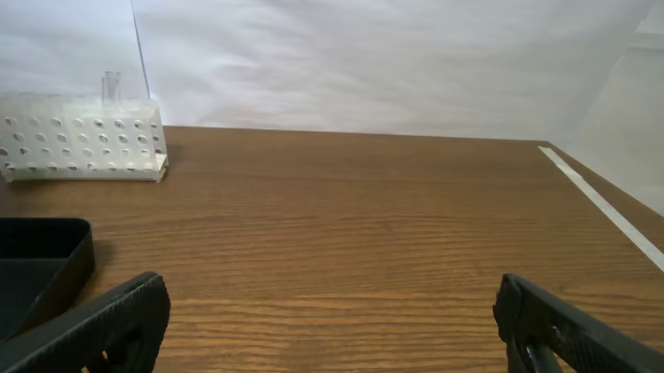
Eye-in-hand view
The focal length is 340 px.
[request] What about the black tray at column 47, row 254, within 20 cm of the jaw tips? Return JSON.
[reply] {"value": false}
